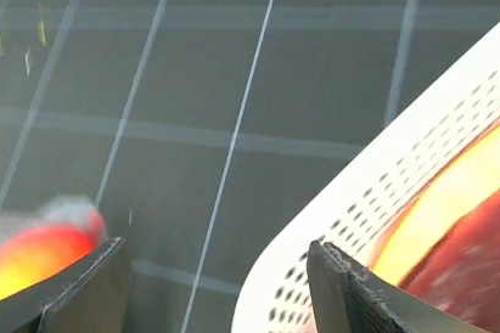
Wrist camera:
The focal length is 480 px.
<question>L/R offset to the white basket near [281, 272] from the tips (cm)? Roughly is fine. Answer in a sentence.</question>
<answer>The lateral move that lines the hand up with the white basket near [281, 272] is 3 centimeters right.</answer>
<question>How far to go forward till I'm level with the white basket near [281, 272] (cm)? Roughly is fine. Answer in a sentence.</question>
<answer>The white basket near [281, 272] lies ahead of the gripper tips, along the gripper axis, by 4 centimeters.</answer>
